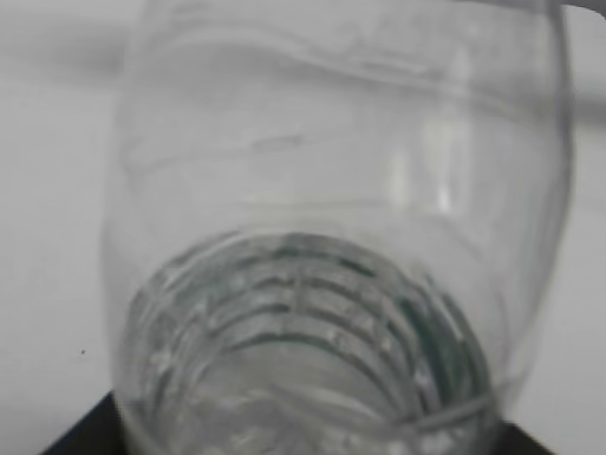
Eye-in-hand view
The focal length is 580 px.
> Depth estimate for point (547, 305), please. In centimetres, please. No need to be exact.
24 cm
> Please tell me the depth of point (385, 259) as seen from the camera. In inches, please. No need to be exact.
10 in
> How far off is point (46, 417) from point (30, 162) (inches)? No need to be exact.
6 in
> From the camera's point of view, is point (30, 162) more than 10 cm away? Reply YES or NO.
YES
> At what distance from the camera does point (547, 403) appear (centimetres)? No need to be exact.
20 cm
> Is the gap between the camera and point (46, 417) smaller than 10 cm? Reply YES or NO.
NO
